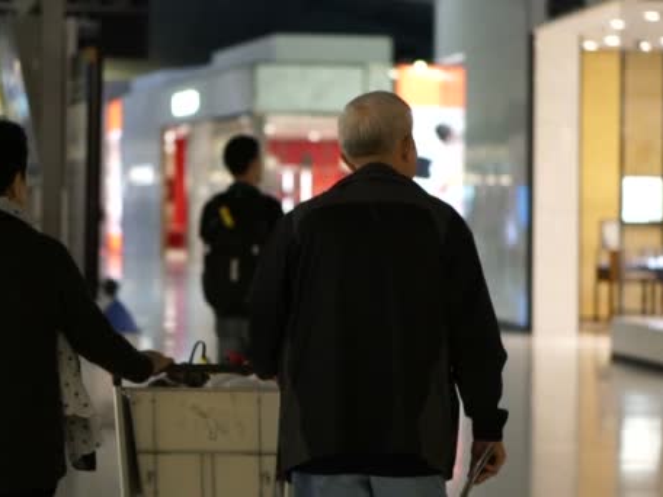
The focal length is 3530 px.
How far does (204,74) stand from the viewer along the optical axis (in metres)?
62.8

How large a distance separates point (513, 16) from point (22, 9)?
45.9 feet

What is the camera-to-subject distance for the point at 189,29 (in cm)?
7443

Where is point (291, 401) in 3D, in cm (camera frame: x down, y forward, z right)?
(28, 636, -7)

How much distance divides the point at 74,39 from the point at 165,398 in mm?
17970

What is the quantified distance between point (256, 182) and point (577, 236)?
21.8 meters

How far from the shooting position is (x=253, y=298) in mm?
6484

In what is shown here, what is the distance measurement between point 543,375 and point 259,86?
27046 mm

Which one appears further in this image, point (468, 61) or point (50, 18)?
point (468, 61)

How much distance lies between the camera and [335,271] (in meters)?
6.28

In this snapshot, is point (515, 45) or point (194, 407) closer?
point (194, 407)

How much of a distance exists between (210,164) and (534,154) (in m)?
33.7

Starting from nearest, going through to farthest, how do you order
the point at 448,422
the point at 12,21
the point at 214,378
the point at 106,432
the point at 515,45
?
the point at 448,422, the point at 214,378, the point at 106,432, the point at 12,21, the point at 515,45

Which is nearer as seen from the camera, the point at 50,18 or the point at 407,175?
the point at 407,175

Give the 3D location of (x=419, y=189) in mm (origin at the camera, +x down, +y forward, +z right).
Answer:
(-107, 6438, 160)

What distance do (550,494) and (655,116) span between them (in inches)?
906

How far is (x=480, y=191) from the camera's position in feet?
124

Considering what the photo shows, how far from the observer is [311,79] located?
51624mm

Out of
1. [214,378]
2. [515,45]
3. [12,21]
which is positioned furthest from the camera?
[515,45]

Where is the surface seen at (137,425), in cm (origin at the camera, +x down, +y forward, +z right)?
(37, 749, -41)

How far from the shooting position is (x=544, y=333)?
118 feet

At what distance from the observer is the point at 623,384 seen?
2579 cm

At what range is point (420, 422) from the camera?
623 centimetres
